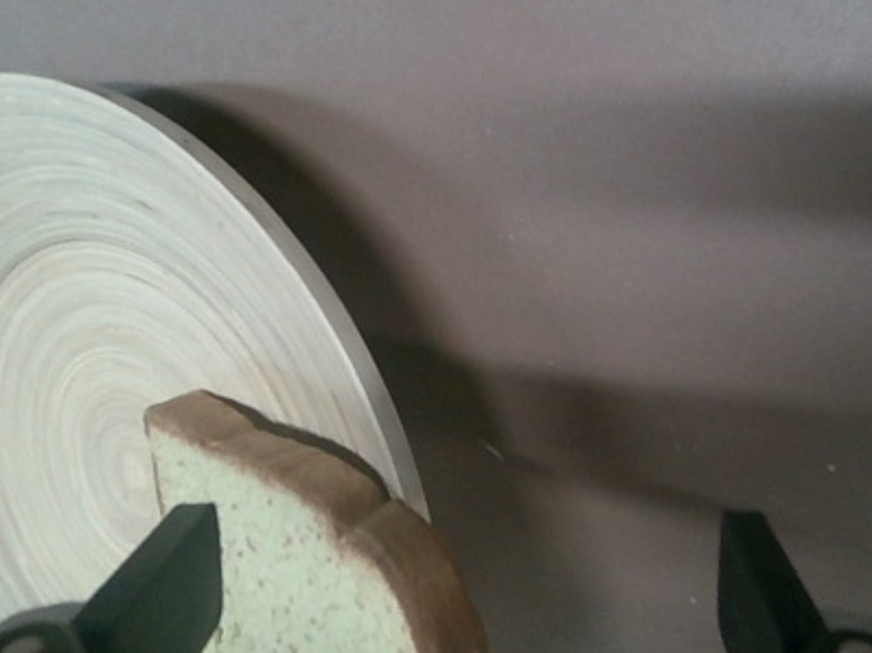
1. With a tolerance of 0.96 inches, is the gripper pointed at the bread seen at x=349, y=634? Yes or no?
no
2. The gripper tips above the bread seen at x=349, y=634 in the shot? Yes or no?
Yes.
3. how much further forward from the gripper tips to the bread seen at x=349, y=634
1.6 inches forward.
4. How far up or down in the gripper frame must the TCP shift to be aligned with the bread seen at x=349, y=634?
1.9 inches down.
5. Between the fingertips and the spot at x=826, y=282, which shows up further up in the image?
The spot at x=826, y=282.
